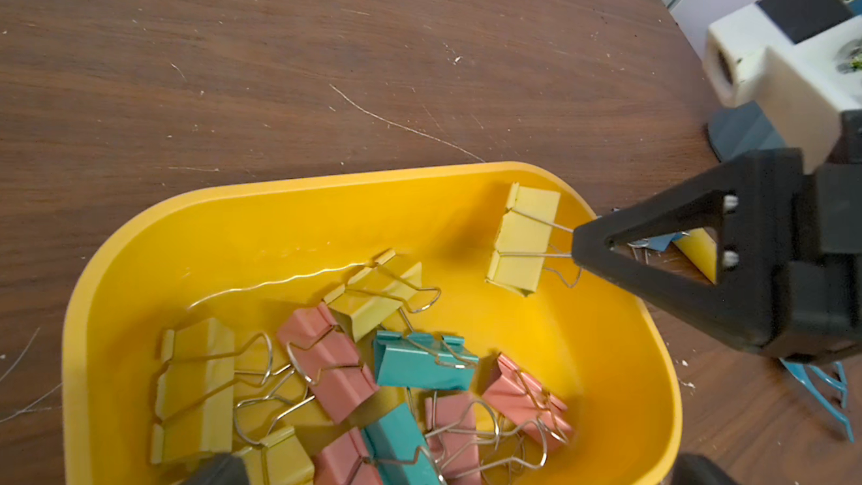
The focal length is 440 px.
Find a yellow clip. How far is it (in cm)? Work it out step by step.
Pixel: (528, 221)
Endpoints: (511, 290), (540, 189)
Apparent size = sqrt((540 - 511)^2 + (290 - 189)^2) = 105 px
Actual size ≈ 5.1 cm
Depth = focal length * actual size / apparent size = 440 * 5.1 / 105 = 21.4 cm
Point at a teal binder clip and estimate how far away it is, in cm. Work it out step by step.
Pixel: (419, 360)
Endpoints: (375, 357), (476, 364)
Apparent size = sqrt((476 - 375)^2 + (364 - 357)^2) = 101 px
Actual size ≈ 5.4 cm
Depth = focal length * actual size / apparent size = 440 * 5.4 / 101 = 23.5 cm
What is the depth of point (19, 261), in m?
0.19
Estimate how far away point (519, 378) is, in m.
0.25
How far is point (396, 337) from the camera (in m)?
0.23
